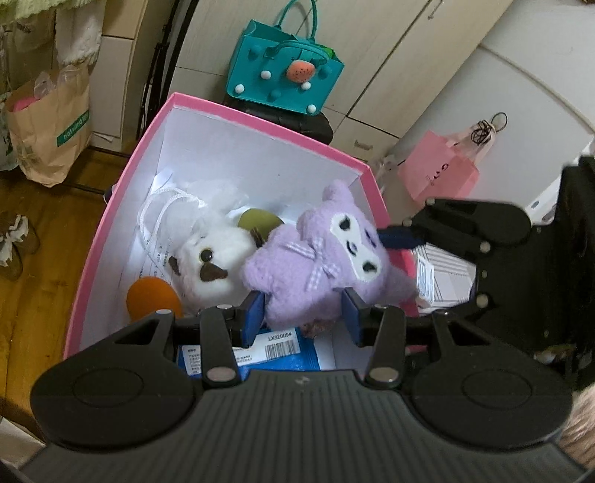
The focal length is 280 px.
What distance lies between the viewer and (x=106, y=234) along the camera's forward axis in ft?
0.377

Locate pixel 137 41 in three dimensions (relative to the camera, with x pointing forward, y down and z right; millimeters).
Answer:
(667, -651, -563)

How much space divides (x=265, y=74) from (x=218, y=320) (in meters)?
0.710

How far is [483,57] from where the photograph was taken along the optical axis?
0.831 meters

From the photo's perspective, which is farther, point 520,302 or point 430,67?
point 430,67

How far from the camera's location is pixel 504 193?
0.757 meters

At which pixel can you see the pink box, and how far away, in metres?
(260, 122), 0.227 metres

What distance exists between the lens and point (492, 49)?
30.84 inches

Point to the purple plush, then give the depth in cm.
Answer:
[317, 260], 16.2 cm

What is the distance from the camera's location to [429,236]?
0.180m

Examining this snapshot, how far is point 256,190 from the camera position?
0.288 m

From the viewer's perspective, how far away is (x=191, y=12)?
1.435 feet

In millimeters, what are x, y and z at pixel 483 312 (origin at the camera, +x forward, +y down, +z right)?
(123, 45, 99)

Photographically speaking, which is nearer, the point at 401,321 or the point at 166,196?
the point at 401,321

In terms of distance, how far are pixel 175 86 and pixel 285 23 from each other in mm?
407

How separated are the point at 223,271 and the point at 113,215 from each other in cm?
8.0

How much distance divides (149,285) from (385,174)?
4.011ft

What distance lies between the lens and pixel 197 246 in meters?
0.181

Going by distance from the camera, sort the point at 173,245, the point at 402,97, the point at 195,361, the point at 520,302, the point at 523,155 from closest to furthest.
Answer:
the point at 520,302 → the point at 195,361 → the point at 173,245 → the point at 523,155 → the point at 402,97
